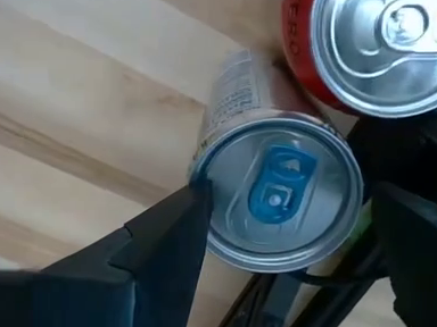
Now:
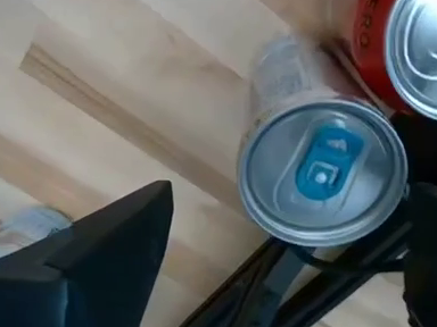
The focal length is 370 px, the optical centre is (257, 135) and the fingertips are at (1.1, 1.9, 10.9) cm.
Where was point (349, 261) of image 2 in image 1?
[346, 271]
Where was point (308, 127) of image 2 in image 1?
[259, 149]
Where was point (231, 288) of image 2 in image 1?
[234, 319]
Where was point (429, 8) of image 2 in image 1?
[349, 6]
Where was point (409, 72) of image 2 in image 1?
[345, 73]
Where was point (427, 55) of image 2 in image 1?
[358, 53]
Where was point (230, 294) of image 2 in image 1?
[234, 325]
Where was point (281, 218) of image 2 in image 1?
[242, 250]
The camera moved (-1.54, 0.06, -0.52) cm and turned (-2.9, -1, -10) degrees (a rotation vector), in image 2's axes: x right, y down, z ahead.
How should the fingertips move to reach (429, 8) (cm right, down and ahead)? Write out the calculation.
Same point in image 1: (349, 6)
Lens distortion: small
Without the rotation = (349, 6) rotated by (2.9, 1, 10) degrees = (381, 3)
Shift in x = 381 - 429 = -48 px
Pixels from centre = 381 - 257 = 124 px
Depth = (focal length * move right - pixels from centre * move ahead) / shift = (370 * (-1.54) - 124 * (-0.52)) / (-48) = (-569.8 - (-64.48)) / (-48) = -505.32 / (-48) = 10.5 cm
Right of the camera = (x - centre x) * depth / focal length = (429 - 257) * 10.5 / 370 = 4.9 cm
Down from the camera = (y - centre y) * depth / focal length = (8 - 135) * 10.5 / 370 = -3.6 cm
From the fingertips = (right, down, depth) - fingertips = (4.9, -3.6, 10.5) - (1.1, 1.9, 10.9) = (3.8, -5.5, -0.4) cm
Between the fingers? no
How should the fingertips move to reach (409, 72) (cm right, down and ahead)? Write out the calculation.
Same point in image 1: (345, 73)
Lens distortion: small
Without the rotation = (345, 73) rotated by (2.9, 1, 10) degrees = (364, 70)
Shift in x = 364 - 409 = -45 px
Pixels from centre = 364 - 257 = 107 px
Depth = (focal length * move right - pixels from centre * move ahead) / shift = (370 * (-1.54) - 107 * (-0.52)) / (-45) = (-569.8 - (-55.64)) / (-45) = -514.16 / (-45) = 11.4 cm
Right of the camera = (x - centre x) * depth / focal length = (409 - 257) * 11.4 / 370 = 4.7 cm
Down from the camera = (y - centre y) * depth / focal length = (72 - 135) * 11.4 / 370 = -1.9 cm
From the fingertips = (right, down, depth) - fingertips = (4.7, -1.9, 11.4) - (1.1, 1.9, 10.9) = (3.6, -3.8, 0.5) cm
Between the fingers? no
